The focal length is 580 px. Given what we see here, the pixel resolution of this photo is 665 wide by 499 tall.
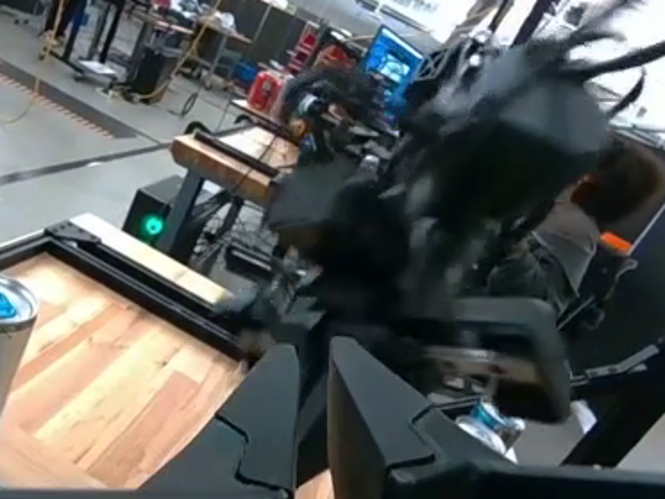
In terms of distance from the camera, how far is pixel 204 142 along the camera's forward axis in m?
1.843

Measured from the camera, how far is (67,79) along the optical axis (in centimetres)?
512.2

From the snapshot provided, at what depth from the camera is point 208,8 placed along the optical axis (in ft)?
16.580

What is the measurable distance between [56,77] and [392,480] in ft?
18.958

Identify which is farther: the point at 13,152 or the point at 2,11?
the point at 2,11

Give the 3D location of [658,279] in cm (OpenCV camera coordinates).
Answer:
(175.9, 17.2, 344.8)

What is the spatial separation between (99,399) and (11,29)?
6373mm

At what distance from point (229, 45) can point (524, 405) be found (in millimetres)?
5328

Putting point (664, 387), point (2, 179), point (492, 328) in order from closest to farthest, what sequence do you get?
point (492, 328), point (664, 387), point (2, 179)

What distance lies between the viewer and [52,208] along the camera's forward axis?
286.1 centimetres

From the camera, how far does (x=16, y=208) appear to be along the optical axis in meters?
2.666

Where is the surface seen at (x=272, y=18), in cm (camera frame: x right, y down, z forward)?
(-53.4, -199.2, 505.0)

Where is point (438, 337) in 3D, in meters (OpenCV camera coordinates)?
(0.045, 0.038, 0.260)

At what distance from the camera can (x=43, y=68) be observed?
16.496ft

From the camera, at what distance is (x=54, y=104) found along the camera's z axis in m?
4.448

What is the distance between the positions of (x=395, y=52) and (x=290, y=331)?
10.098 ft

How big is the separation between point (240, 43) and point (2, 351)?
521.0 cm

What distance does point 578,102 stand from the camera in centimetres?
28.5

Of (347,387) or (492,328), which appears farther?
(492,328)

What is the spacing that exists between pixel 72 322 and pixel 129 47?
531.9 cm

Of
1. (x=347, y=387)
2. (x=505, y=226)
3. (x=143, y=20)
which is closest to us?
(x=347, y=387)

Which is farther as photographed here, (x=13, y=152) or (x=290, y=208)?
(x=13, y=152)

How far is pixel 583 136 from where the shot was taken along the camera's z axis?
0.276 m
